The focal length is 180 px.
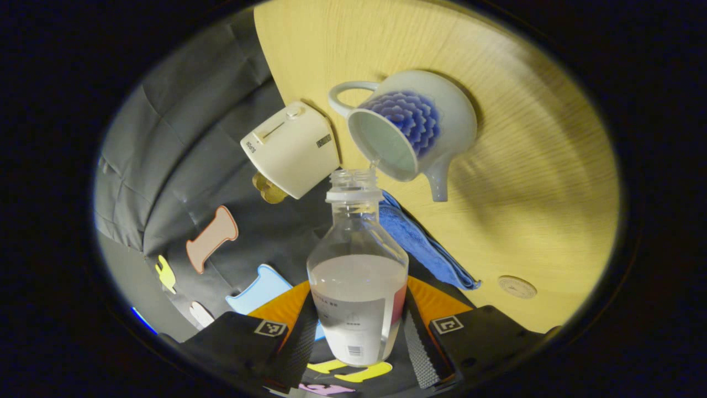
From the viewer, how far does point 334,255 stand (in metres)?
0.09

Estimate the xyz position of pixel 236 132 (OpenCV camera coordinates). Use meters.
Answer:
(-0.445, -0.307, 0.519)

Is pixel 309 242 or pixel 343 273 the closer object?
pixel 343 273

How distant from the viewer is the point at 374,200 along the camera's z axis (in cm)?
9.5

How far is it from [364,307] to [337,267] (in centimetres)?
2.9

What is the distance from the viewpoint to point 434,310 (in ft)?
0.24

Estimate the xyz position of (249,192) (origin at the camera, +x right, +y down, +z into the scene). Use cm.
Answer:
(-37.2, -4.4, 55.8)

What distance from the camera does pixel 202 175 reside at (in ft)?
1.64

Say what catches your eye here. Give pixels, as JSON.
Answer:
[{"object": "open teapot", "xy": [411, 130]}, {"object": "tabletop", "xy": [541, 166]}]

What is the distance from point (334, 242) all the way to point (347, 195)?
0.100 ft

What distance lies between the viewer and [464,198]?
162 mm

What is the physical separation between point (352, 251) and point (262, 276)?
1.910 feet

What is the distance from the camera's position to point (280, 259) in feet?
1.72

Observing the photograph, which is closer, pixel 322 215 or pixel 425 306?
pixel 425 306

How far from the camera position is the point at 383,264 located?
8.6 cm

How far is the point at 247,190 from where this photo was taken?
1.835ft

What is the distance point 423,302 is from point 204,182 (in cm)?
77.8

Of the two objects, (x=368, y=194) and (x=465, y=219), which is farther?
(x=465, y=219)
